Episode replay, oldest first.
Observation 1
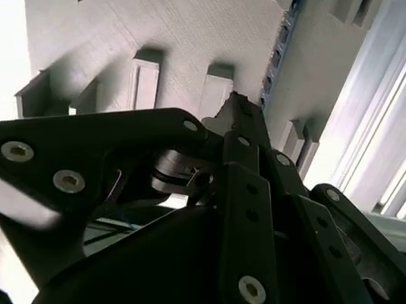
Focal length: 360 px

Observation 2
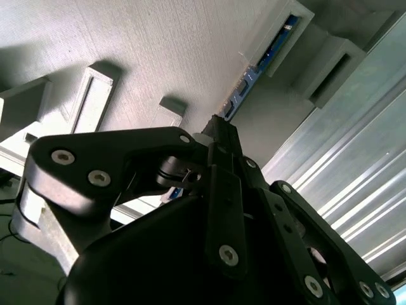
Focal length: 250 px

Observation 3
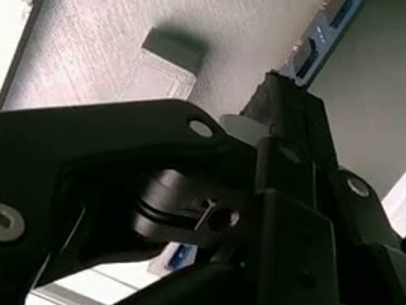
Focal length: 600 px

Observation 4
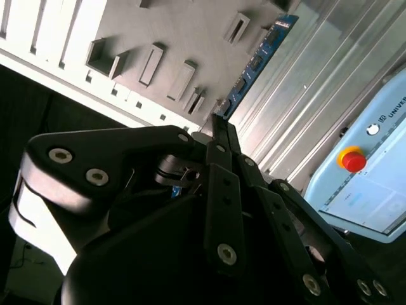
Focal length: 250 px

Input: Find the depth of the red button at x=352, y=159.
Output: 34.7 cm
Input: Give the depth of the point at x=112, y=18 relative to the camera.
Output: 31.5 cm
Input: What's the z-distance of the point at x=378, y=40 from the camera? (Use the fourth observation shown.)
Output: 33.0 cm
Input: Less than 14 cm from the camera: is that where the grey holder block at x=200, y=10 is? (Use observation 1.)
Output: nope
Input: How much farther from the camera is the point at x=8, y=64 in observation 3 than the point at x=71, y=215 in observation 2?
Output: 9.8 cm
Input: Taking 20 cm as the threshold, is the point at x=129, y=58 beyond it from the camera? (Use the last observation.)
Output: yep
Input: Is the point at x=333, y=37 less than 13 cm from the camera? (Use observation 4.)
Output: nope
